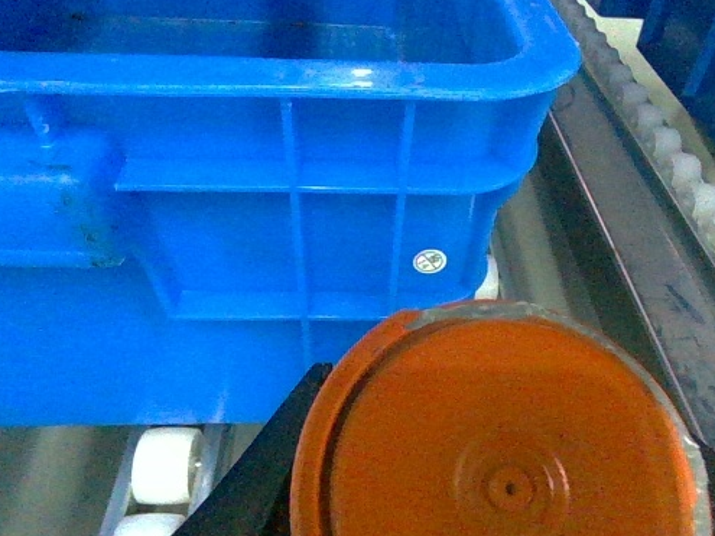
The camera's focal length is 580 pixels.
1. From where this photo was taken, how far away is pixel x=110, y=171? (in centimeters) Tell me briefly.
Estimated at 13.1 cm.
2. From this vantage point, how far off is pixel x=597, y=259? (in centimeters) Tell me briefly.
It's 31.8 cm away.
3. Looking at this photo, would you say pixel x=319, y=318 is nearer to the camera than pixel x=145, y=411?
Yes.
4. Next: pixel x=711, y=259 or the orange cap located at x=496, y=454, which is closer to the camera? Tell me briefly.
It looks like the orange cap located at x=496, y=454 is nearer.
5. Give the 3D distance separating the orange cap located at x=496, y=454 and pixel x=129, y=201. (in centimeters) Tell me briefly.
Around 10.9 cm.
